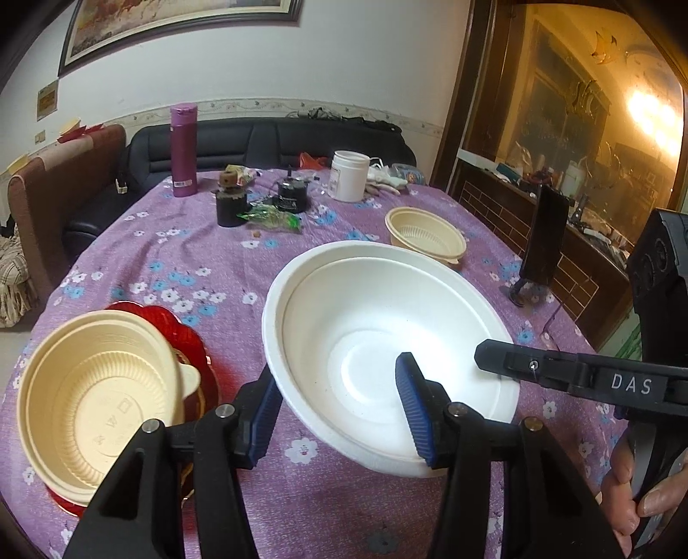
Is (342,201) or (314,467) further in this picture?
(342,201)

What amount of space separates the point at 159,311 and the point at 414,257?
8.69 inches

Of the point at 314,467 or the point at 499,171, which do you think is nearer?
the point at 314,467

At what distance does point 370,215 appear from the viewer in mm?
547

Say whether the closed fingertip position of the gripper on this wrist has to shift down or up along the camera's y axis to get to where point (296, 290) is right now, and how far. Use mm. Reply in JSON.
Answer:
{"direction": "up", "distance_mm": 34}

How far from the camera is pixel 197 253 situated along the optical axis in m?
0.346

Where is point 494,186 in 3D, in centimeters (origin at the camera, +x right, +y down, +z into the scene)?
(76.7, -52.1, 110.6)

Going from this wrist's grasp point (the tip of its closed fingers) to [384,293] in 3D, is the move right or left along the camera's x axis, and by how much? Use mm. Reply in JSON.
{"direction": "right", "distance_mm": 31}

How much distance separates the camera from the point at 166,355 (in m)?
0.136

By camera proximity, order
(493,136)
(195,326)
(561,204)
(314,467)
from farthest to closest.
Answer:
(493,136) > (561,204) > (195,326) > (314,467)

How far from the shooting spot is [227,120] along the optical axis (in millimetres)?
1248

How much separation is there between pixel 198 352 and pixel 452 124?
1.886 m

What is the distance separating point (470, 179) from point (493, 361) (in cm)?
150.1

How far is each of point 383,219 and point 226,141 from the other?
1.240 meters

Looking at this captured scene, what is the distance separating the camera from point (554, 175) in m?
0.883

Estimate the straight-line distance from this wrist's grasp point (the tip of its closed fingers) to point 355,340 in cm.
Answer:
5.3

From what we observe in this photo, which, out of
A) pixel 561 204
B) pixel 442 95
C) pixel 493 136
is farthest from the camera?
pixel 442 95

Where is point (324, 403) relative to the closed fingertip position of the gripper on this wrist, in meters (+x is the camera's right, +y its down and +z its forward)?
(-0.010, 0.031, 0.011)

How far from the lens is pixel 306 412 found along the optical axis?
9.0cm

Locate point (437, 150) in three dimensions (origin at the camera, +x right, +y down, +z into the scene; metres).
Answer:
(0.736, -1.078, 1.752)

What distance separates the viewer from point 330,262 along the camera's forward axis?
17.1 centimetres

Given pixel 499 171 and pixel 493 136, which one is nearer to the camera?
pixel 499 171

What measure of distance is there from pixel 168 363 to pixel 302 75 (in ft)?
5.987

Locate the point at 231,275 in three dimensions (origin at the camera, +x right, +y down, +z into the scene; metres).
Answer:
(-0.147, -0.019, 0.325)

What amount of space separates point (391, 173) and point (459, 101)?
2.673 ft

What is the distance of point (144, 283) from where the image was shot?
0.922 feet

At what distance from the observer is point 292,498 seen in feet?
0.476
